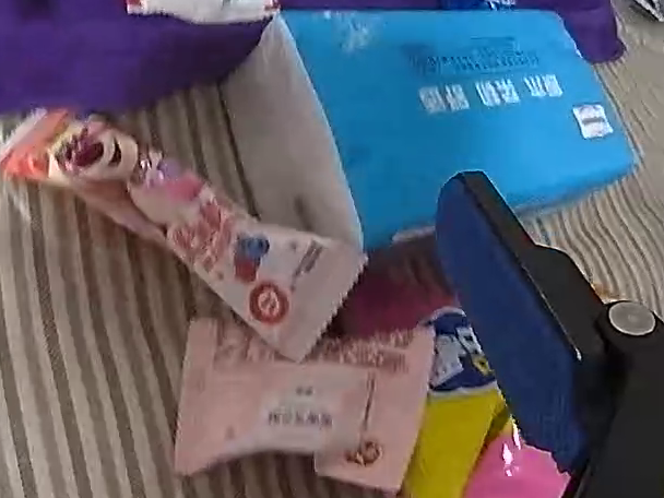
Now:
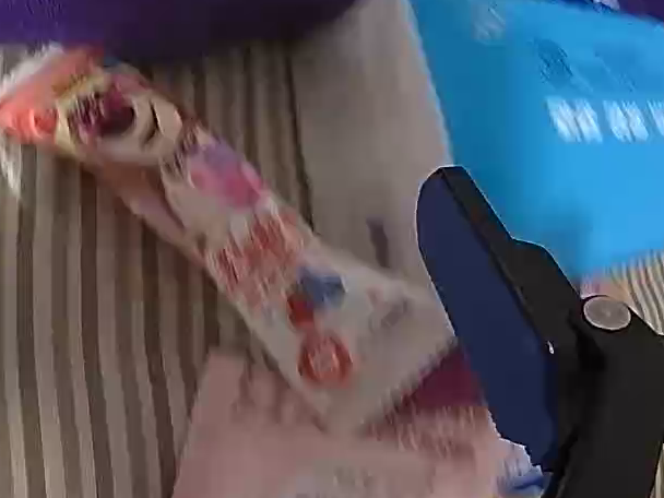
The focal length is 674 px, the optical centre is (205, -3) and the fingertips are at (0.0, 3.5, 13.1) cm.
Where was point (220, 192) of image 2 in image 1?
[172, 192]
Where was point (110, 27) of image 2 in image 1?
[81, 91]
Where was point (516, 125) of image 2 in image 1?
[390, 112]
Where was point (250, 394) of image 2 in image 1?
[225, 346]
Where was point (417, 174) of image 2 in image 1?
[323, 160]
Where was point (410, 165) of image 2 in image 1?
[313, 154]
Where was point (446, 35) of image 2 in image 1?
[322, 54]
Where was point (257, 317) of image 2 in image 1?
[213, 279]
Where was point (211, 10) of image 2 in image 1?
[154, 66]
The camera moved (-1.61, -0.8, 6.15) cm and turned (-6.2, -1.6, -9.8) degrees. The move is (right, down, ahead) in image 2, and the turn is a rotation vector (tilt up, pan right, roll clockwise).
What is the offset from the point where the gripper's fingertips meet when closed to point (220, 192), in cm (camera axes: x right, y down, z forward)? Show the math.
Same point in image 1: (172, 192)
Lens distortion: small
With the camera's turn undone = (172, 192) rotated by (6.2, 1.6, 9.8) degrees = (166, 109)
Parallax in y = 109 - 192 = -83 px
Pixels from centre = 109 - (-3) = 112 px
Depth = (focal length * move down - pixels from centre * move ahead) / parallax = (674 * (-0.8) - 112 * 6.15) / (-83) = (-539.2 - 688.8) / (-83) = -1228 / (-83) = 14.8 cm
Right of the camera = (x - centre x) * depth / focal length = (220 - 205) * 14.8 / 674 = 0.3 cm
Down from the camera = (y - centre y) * depth / focal length = (192 - (-3)) * 14.8 / 674 = 4.3 cm
From the fingertips = (right, down, depth) - fingertips = (0.3, 4.3, 14.8) - (0.0, 3.5, 13.1) = (0.3, 0.8, 1.7) cm
Between the fingers? maybe
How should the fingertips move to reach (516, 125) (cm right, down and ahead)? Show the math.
Same point in image 1: (390, 112)
Lens distortion: too large to triangulate
Depth by eye: about 15.1 cm
Right of the camera: about 7.6 cm
Down from the camera: about 3.1 cm
From the fingertips = (right, down, depth) - fingertips = (7.6, 3.1, 15.1) - (0.0, 3.5, 13.1) = (7.6, -0.4, 2.0) cm
Between the fingers? no
